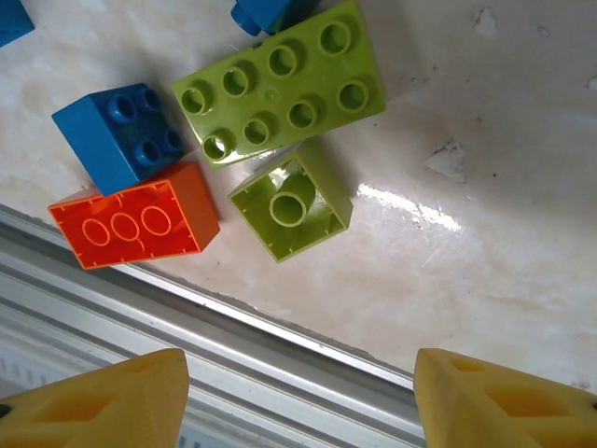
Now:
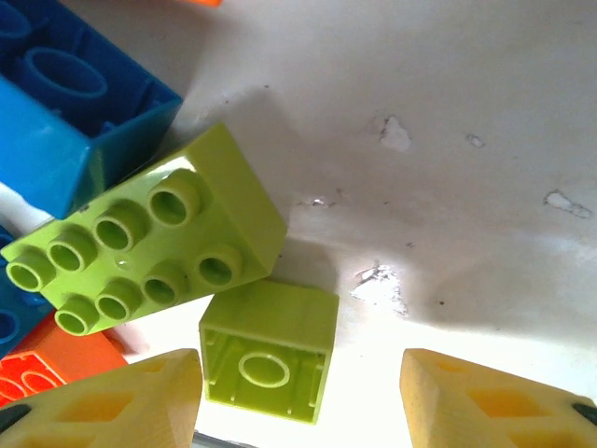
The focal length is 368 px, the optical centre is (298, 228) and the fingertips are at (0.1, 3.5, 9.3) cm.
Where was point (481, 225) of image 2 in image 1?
[537, 104]
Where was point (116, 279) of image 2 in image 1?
[259, 113]
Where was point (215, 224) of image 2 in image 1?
[358, 60]
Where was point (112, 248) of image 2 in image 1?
[276, 74]
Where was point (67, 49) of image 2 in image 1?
out of view
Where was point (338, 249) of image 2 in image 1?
[423, 120]
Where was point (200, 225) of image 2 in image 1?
[347, 60]
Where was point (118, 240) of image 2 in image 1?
[285, 65]
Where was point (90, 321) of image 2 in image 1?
[229, 147]
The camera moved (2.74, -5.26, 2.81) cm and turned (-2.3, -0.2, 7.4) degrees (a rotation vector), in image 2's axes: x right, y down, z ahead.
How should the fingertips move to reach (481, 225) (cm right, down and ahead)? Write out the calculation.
Same point in image 1: (537, 104)
Lens distortion: small
With the camera's turn undone = (537, 104) rotated by (2.3, 0.2, -7.4) degrees = (523, 56)
Parallax in y = 56 - 225 = -169 px
Pixels from centre = 56 - 228 = -172 px
Depth = (focal length · move down - pixels from centre · move ahead) / parallax = (368 · (-5.26) - (-172) · 2.81) / (-169) = (-1935.68 - (-483.32)) / (-169) = -1452.36 / (-169) = 8.6 cm
Right of the camera = (x - centre x) · depth / focal length = (481 - 298) · 8.6 / 368 = 4.3 cm
Down from the camera = (y - centre y) · depth / focal length = (225 - 228) · 8.6 / 368 = -0.1 cm
From the fingertips = (right, down, depth) - fingertips = (4.3, -0.1, 8.6) - (0.1, 3.5, 9.3) = (4.2, -3.6, -0.7) cm
Would the fingertips close on that exact spot? no
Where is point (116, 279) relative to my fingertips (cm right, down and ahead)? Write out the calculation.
Same point in image 1: (259, 113)
Lens distortion: small
With the camera's turn undone = (259, 113) rotated by (2.3, 0.2, -7.4) degrees = (244, 103)
Parallax in y = 103 - 279 = -176 px
Pixels from centre = 103 - 228 = -125 px
Depth = (focal length · move down - pixels from centre · move ahead) / parallax = (368 · (-5.26) - (-125) · 2.81) / (-176) = (-1935.68 - (-351.25)) / (-176) = -1584.43 / (-176) = 9.0 cm
Right of the camera = (x - centre x) · depth / focal length = (116 - 298) · 9.0 / 368 = -4.5 cm
Down from the camera = (y - centre y) · depth / focal length = (279 - 228) · 9.0 / 368 = 1.2 cm
From the fingertips = (right, down, depth) - fingertips = (-4.5, 1.2, 9.0) - (0.1, 3.5, 9.3) = (-4.6, -2.3, -0.3) cm
Would the fingertips close on that exact spot? no
